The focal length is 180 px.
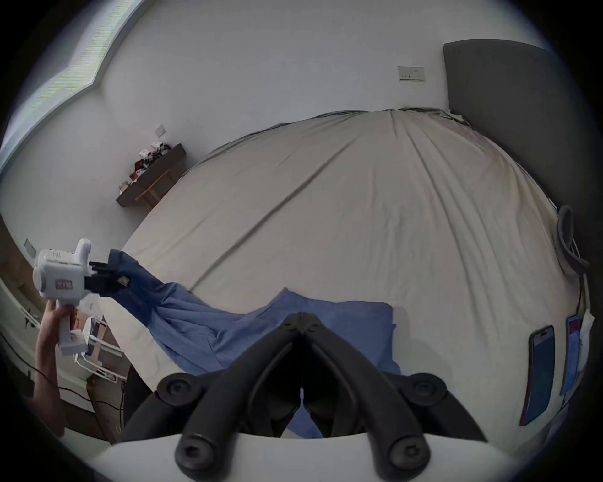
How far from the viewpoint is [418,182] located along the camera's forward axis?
0.352 meters

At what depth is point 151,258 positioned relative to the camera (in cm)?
50.5

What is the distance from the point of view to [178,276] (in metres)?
0.389

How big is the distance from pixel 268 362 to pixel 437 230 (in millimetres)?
333

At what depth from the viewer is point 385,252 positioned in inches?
10.69

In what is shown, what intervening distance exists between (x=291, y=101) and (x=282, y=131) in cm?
28.4

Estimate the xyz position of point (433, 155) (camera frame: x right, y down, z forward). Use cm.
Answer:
(40.4, -26.4, 40.7)

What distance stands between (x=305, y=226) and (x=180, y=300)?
30.5 centimetres

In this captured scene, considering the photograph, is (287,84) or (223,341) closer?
(223,341)

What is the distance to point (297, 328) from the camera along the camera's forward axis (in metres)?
0.087

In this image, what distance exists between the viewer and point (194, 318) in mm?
266

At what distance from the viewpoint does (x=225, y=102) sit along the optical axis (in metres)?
1.014

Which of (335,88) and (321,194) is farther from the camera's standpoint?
(335,88)

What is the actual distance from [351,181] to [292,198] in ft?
0.514

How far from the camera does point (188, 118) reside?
112.7cm

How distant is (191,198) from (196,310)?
62.7 centimetres

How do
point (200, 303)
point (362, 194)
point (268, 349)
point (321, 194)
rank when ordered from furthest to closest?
point (321, 194), point (362, 194), point (200, 303), point (268, 349)

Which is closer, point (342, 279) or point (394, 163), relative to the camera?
point (342, 279)

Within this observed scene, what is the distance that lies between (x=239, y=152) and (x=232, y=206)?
0.632 m

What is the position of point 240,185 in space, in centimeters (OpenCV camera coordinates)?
(-21.8, -20.1, 59.7)

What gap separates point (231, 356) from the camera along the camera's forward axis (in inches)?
8.32

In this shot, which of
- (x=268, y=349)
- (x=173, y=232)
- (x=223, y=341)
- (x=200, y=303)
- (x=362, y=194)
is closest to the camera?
(x=268, y=349)

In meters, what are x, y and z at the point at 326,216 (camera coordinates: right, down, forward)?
(0.052, -0.053, 0.367)
